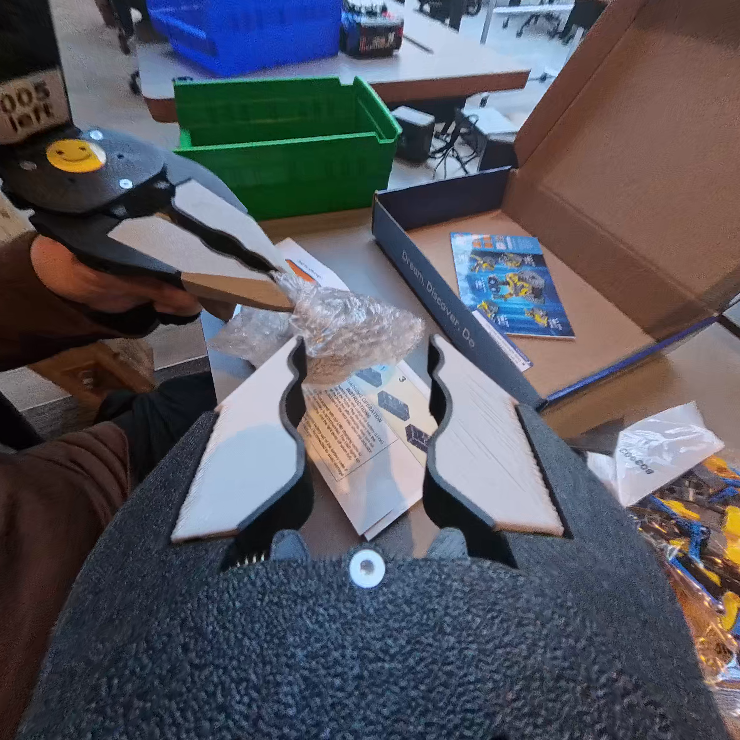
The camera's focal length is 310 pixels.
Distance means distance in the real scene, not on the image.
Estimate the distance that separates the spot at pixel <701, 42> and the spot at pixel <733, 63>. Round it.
About 0.04 m
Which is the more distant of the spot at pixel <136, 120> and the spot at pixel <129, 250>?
The spot at pixel <136, 120>
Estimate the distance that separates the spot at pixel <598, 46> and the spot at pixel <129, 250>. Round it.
About 0.54 m
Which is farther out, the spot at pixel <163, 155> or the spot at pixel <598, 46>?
The spot at pixel <598, 46>
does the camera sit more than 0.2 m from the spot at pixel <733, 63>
Yes
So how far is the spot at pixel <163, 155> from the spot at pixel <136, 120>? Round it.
About 2.97 m
